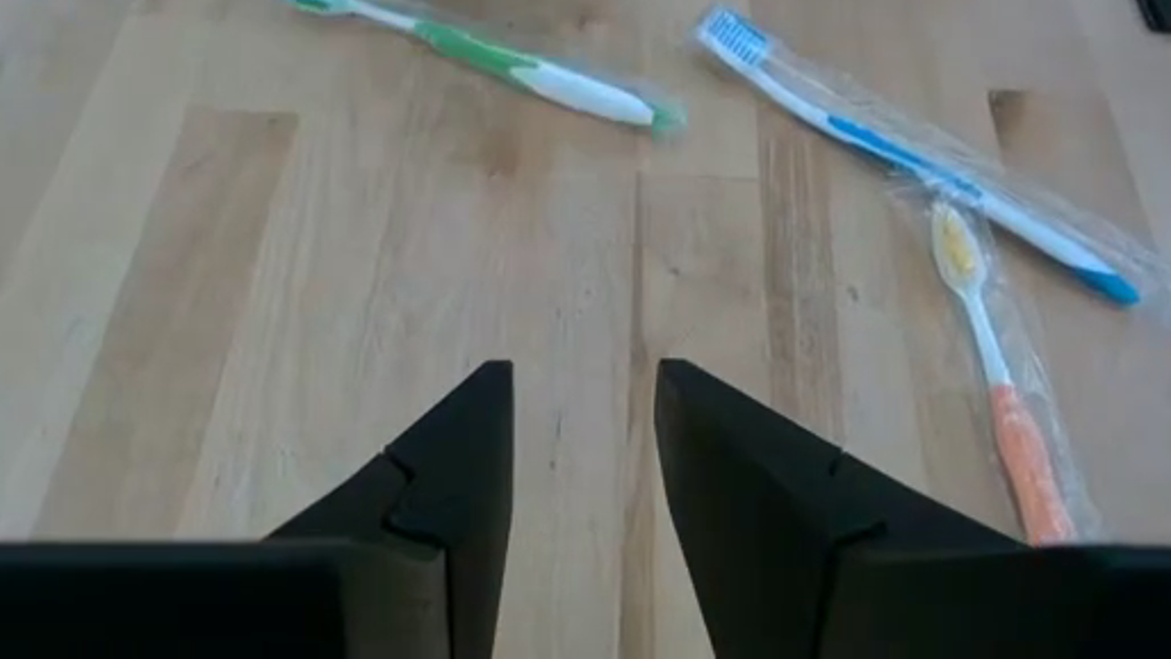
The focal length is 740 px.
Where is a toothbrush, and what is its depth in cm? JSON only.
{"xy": [730, 39], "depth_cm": 29.6}
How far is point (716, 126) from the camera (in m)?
0.294
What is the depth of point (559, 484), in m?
0.233
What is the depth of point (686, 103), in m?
0.299
